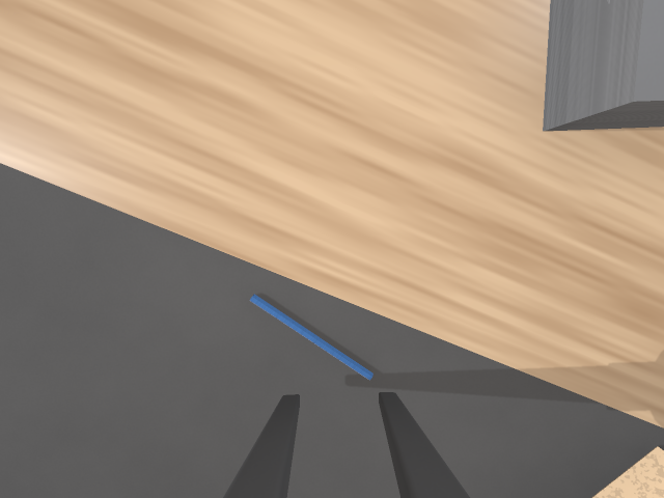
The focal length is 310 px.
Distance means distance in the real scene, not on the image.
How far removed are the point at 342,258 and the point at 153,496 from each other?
0.133m

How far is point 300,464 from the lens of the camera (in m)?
0.134

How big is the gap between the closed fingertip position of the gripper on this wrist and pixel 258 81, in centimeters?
11.8

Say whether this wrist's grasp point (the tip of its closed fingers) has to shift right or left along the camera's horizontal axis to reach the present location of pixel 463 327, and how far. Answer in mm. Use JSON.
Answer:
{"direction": "right", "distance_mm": 50}

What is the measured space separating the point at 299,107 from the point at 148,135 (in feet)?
0.181

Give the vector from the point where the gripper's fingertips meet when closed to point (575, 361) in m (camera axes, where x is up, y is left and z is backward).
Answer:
(0.009, -0.097, -0.014)

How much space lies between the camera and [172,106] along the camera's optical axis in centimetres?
11.1

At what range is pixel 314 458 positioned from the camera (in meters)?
0.134

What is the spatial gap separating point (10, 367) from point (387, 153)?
0.563ft

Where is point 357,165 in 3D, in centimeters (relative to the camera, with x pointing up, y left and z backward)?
(3.1, -0.9, -11.5)

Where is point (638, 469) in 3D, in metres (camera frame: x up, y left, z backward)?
(-0.094, -0.131, -0.133)

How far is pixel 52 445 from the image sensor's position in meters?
0.131

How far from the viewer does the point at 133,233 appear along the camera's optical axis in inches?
4.67

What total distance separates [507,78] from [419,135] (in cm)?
3.6

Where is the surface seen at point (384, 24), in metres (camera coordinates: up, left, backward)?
(0.078, -0.018, -0.108)

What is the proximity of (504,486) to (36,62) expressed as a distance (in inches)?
9.73

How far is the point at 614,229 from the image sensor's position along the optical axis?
0.395 feet

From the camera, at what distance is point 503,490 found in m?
0.137

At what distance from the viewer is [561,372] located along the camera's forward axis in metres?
0.129

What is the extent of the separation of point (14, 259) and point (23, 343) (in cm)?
3.4

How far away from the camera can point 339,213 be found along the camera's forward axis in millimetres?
118
